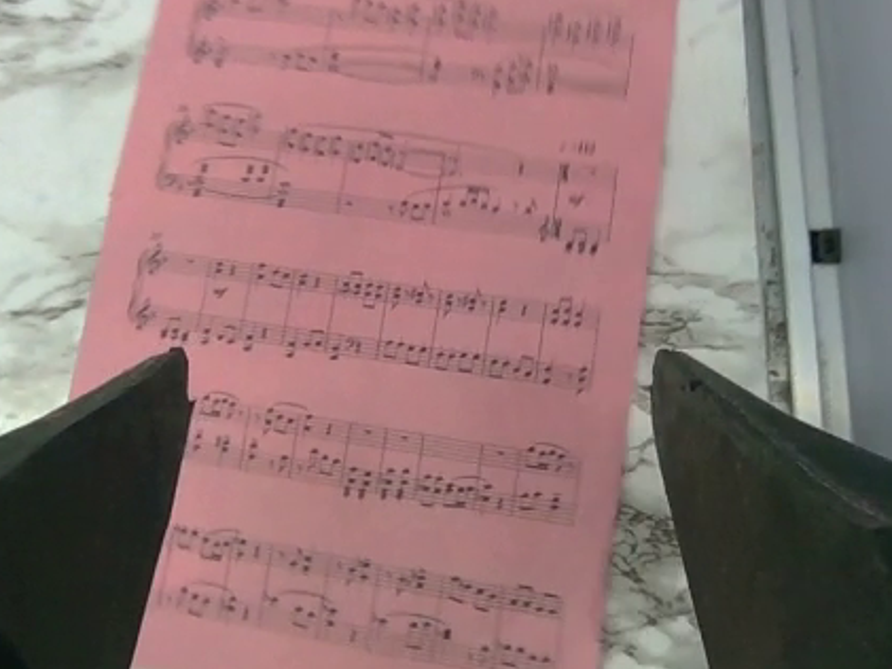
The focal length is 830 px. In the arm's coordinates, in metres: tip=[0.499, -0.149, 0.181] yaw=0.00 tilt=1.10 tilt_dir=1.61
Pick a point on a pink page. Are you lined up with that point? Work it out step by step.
Pink page: pixel (384, 214)
Where the gripper would land if lowered vertically: (471, 416)
Offset right in the image ≈ -0.031 m
Offset up in the image ≈ 0.077 m
Image right, in the arm's axes = (cos(yaw), sin(yaw)) = (cos(0.00), sin(0.00)) = (1.000, 0.000)
Image up, in the arm's axes = (-sin(yaw), cos(yaw)) = (0.000, 1.000)
Move = offset right · image right + offset up · image up = -0.031 · (1.000, 0.000) + 0.077 · (0.000, 1.000) = (-0.031, 0.077) m
Goal = tip + move = (0.499, -0.149) + (-0.031, 0.077) = (0.468, -0.072) m
Length of the move = √((-0.031)² + 0.077²) = 0.083 m
Lined up (within 0.02 m)? 0.083 ≥ 0.02, so no
